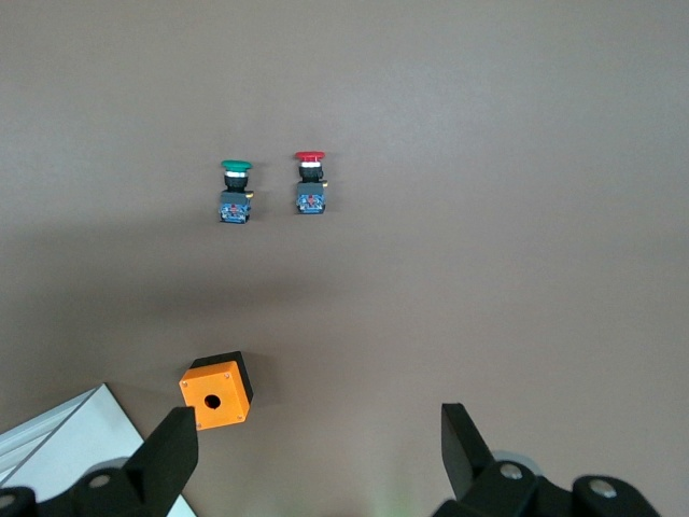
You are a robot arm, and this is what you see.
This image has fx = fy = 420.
How far off is pixel x=430, y=145 from whoever took this picture?

545 millimetres

Given 300 millimetres, is pixel x=376, y=475 nearer the camera than that?

Nope

Can you tell how far pixel x=455, y=296 is from the camera?

597 millimetres

quick check: pixel x=70, y=115 or pixel x=549, y=352 closer to cam?

Pixel x=70, y=115

